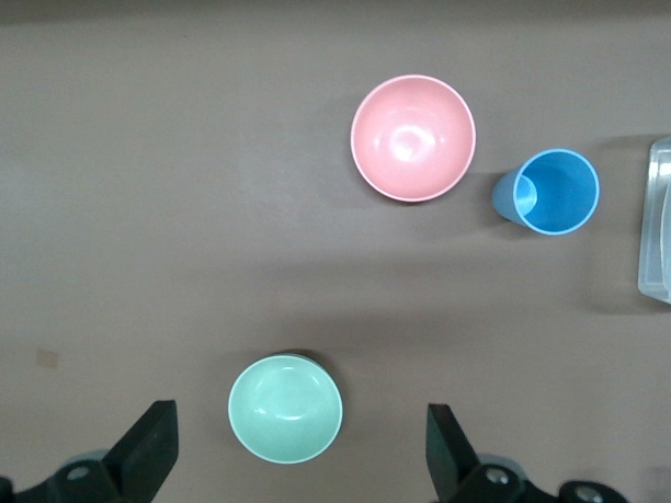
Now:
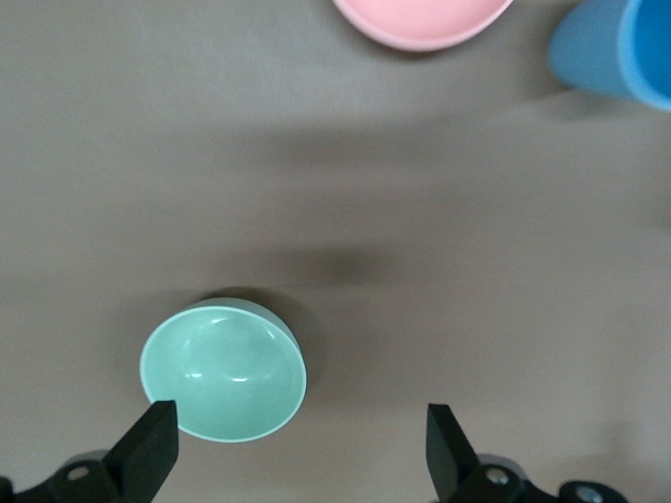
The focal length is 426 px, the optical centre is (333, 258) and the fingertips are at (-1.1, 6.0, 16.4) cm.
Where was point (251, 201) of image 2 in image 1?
[307, 290]
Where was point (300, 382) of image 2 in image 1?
[337, 418]
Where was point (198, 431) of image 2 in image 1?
[261, 454]
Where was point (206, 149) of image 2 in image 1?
[281, 257]
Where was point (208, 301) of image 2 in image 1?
[277, 354]
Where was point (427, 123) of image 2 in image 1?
[420, 242]
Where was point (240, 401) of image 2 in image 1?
[294, 433]
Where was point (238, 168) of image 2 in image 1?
[300, 269]
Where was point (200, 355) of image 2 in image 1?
[266, 396]
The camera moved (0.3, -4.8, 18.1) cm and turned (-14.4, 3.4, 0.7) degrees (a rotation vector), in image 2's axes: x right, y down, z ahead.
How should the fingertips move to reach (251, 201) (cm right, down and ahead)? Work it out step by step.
Match in image 1: (307, 290)
Lens distortion: small
Corrected for the turn = (307, 290) rotated by (14.4, -3.4, -0.7) degrees = (281, 182)
Parallax in x = 281 - 251 = 30 px
Pixels from centre = 281 - 333 = -52 px
Depth = (focal length × move right - pixels from centre × move ahead) / parallax = (426 × 0.3 - (-52) × 18.1) / 30 = (127.8 - (-941.2)) / 30 = 1069 / 30 = 35.6 cm
Right of the camera = (x - centre x) × depth / focal length = (251 - 333) × 35.6 / 426 = -6.9 cm
Down from the camera = (y - centre y) × depth / focal length = (201 - 258) × 35.6 / 426 = -4.8 cm
Offset = (right, down, depth) - fingertips = (-6.9, -4.8, 35.6) - (-1.1, 6.0, 16.4) = (-5.8, -10.8, 19.2) cm
Would closing now pinch that exact spot? no
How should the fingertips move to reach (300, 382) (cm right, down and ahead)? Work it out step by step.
Match in image 1: (337, 418)
Lens distortion: small
Corrected for the turn = (337, 418) rotated by (14.4, -3.4, -0.7) degrees = (313, 304)
Parallax in y = 304 - 382 = -78 px
Pixels from centre = 304 - 258 = 46 px
Depth = (focal length × move down - pixels from centre × move ahead) / parallax = (426 × (-4.8) - 46 × 18.1) / (-78) = (-2044.8 - 832.6) / (-78) = -2877.4 / (-78) = 36.9 cm
Right of the camera = (x - centre x) × depth / focal length = (300 - 333) × 36.9 / 426 = -2.9 cm
Down from the camera = (y - centre y) × depth / focal length = (382 - 258) × 36.9 / 426 = 10.7 cm
Offset = (right, down, depth) - fingertips = (-2.9, 10.7, 36.9) - (-1.1, 6.0, 16.4) = (-1.8, 4.7, 20.5) cm
Would closing now pinch that exact spot? no
